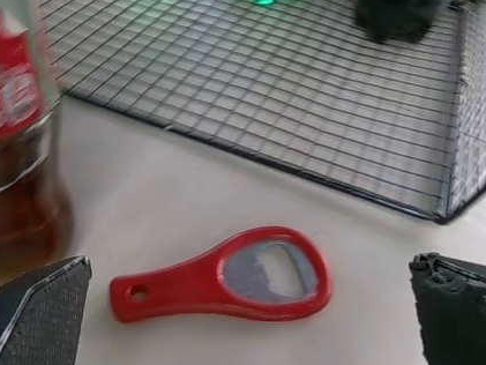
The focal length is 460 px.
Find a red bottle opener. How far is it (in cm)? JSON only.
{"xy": [224, 281], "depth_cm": 18.6}
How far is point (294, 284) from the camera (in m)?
0.19
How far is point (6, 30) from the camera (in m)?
0.12
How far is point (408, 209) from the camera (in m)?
0.22
